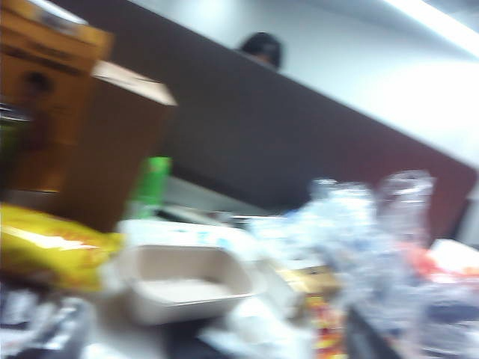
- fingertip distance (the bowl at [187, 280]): 0.431 metres
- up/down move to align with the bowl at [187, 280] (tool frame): down 0.295 metres
